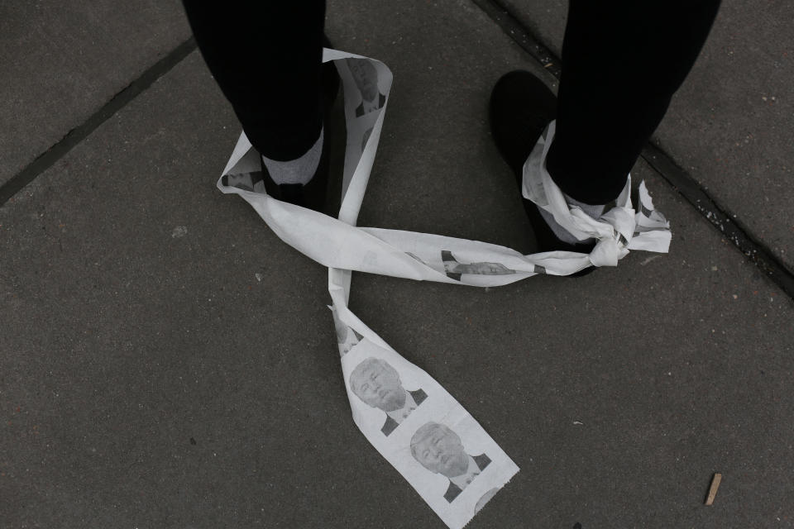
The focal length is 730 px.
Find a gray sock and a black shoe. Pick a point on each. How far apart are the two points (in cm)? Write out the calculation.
Gray sock: at (562, 231), depth: about 83.2 cm
Black shoe: at (521, 138), depth: about 88.8 cm
Offset across the image: about 12.2 cm
Depth offset = 88.8 - 83.2 = 5.6 cm
Total distance = sqrt(offset across the image^2 + depth offset^2) = sqrt(12.2^2 + 5.6^2) = 13.4 cm
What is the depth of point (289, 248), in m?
0.896
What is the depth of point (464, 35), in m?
0.956
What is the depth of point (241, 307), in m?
0.880
